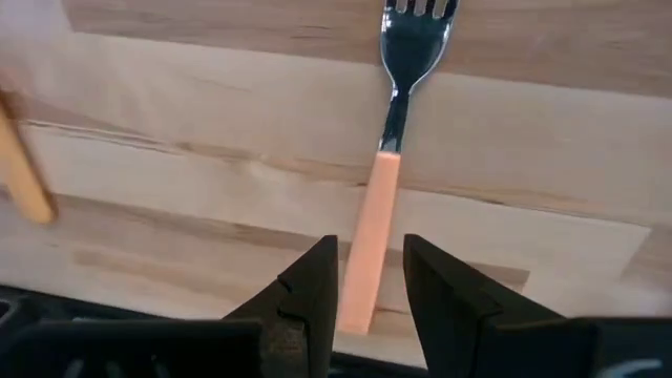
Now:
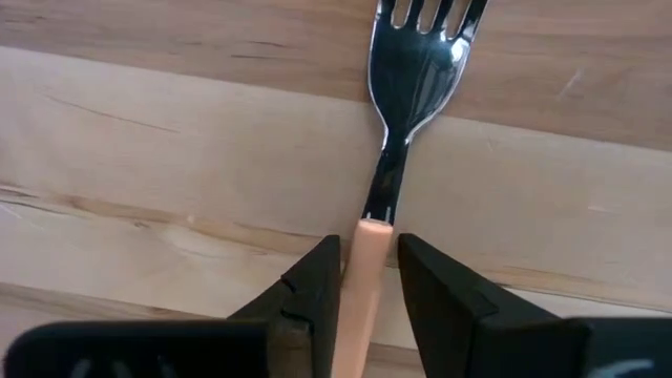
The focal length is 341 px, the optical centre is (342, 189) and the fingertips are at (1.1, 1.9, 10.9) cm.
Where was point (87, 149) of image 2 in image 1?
[194, 107]
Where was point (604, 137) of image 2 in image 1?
[564, 83]
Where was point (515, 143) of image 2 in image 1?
[494, 91]
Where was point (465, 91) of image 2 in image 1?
[453, 54]
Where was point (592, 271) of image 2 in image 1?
[568, 191]
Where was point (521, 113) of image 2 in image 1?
[497, 68]
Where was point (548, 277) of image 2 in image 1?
[534, 197]
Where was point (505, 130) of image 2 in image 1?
[488, 81]
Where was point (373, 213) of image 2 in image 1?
[387, 146]
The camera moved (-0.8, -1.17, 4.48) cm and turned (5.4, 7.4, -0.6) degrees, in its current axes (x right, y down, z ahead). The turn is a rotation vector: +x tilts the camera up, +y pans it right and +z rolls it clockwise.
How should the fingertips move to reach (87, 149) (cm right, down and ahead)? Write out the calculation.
Same point in image 1: (194, 107)
Lens distortion: small
Without the rotation = (194, 107) rotated by (-5.4, -7.4, 0.6) degrees = (142, 134)
Disparity in x = 142 - 87 = 55 px
Pixels from centre = 142 - 342 = -200 px
Depth = (focal length · move right - pixels from centre · move ahead) / disparity = (341 · (-0.8) - (-200) · 4.48) / 55 = (-272.8 - (-896)) / 55 = 623.2 / 55 = 11.3 cm
Right of the camera ≈ -8.6 cm
Down from the camera ≈ -1.4 cm
From the fingertips = (right, down, depth) - fingertips = (-8.6, -1.4, 11.3) - (1.1, 1.9, 10.9) = (-9.7, -3.3, 0.4) cm
Is that point where the fingertips would close? no
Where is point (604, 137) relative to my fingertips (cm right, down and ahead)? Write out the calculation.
Same point in image 1: (564, 83)
Lens distortion: small
Without the rotation = (564, 83) rotated by (-5.4, -7.4, 0.6) degrees = (503, 125)
Disparity in x = 503 - 604 = -101 px
Pixels from centre = 503 - 342 = 161 px
Depth = (focal length · move right - pixels from centre · move ahead) / disparity = (341 · (-0.8) - 161 · 4.48) / (-101) = (-272.8 - 721.28) / (-101) = -994.08 / (-101) = 9.8 cm
Right of the camera = (x - centre x) · depth / focal length = (604 - 342) · 9.8 / 341 = 7.5 cm
Down from the camera = (y - centre y) · depth / focal length = (137 - 189) · 9.8 / 341 = -1.5 cm
From the fingertips = (right, down, depth) - fingertips = (7.5, -1.5, 9.8) - (1.1, 1.9, 10.9) = (6.4, -3.4, -1.1) cm
Is that point where the fingertips would close? no
